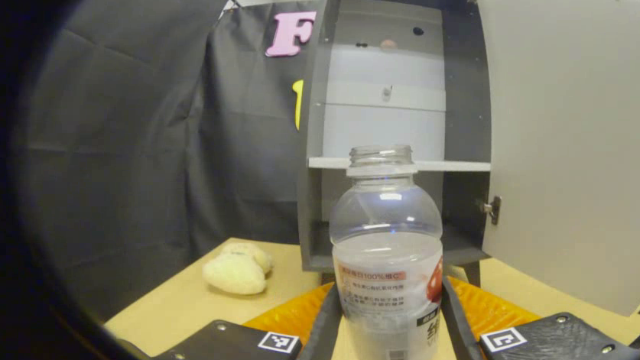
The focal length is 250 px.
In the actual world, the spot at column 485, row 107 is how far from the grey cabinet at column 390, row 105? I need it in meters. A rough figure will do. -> 0.31 m
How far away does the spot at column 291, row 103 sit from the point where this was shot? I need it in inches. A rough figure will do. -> 42 in
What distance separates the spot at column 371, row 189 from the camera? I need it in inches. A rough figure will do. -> 5 in
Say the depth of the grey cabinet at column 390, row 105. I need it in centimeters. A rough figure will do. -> 67 cm
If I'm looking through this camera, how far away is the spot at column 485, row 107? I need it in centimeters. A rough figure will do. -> 41 cm
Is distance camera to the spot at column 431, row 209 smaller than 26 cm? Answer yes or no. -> yes
